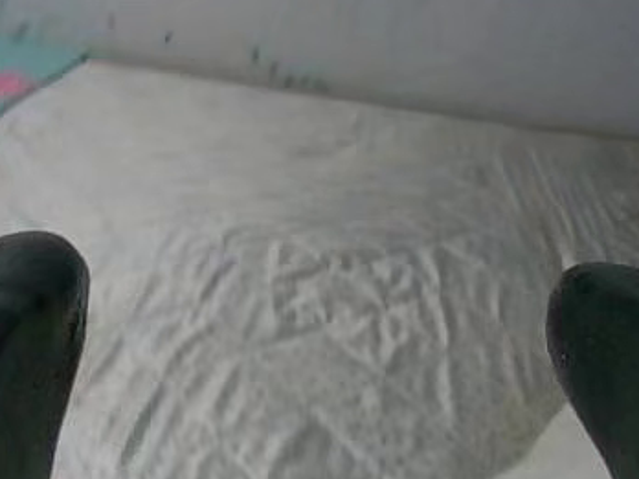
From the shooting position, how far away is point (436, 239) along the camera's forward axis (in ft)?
3.392

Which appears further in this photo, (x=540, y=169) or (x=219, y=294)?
(x=540, y=169)

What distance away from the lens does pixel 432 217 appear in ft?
3.572

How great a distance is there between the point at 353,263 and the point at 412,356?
0.609 feet

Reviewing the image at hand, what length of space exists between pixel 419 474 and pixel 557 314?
584 millimetres

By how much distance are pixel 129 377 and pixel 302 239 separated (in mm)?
344

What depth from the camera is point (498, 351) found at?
2.727 ft

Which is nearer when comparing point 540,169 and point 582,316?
point 582,316

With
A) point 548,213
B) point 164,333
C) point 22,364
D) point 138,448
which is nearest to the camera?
point 22,364

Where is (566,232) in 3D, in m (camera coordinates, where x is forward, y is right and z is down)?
(1.108, 0.354, -0.010)

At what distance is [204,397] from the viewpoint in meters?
0.698

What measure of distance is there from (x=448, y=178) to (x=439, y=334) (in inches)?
16.95

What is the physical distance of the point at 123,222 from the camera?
95.9 centimetres

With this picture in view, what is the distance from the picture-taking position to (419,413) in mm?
723

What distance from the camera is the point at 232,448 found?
647mm

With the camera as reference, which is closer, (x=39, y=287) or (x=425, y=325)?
(x=39, y=287)

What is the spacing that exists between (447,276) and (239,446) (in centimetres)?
40.2

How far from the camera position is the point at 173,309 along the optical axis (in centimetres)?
81.2

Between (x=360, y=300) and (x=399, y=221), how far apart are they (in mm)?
222

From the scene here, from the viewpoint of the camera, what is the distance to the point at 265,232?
3.230ft

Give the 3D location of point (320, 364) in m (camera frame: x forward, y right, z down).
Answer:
(0.766, 0.000, 0.127)

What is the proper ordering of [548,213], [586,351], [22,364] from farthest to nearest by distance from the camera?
1. [548,213]
2. [586,351]
3. [22,364]

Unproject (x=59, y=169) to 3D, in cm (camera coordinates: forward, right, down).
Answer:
(106.9, -37.5, -10.0)
